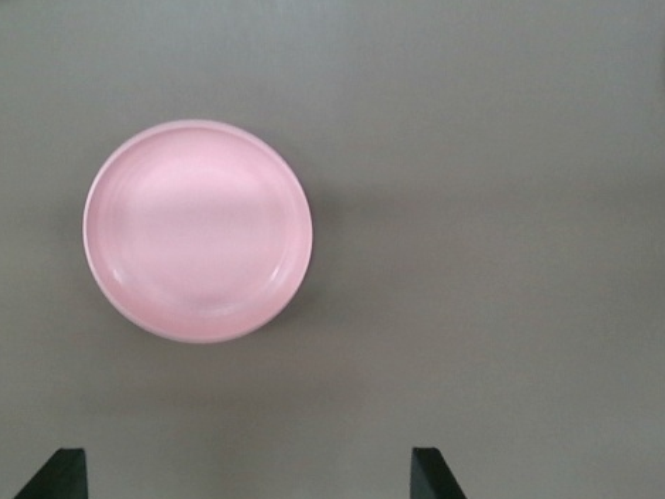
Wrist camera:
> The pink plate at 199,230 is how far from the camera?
roughly 49.4 cm
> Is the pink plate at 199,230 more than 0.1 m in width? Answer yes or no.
yes
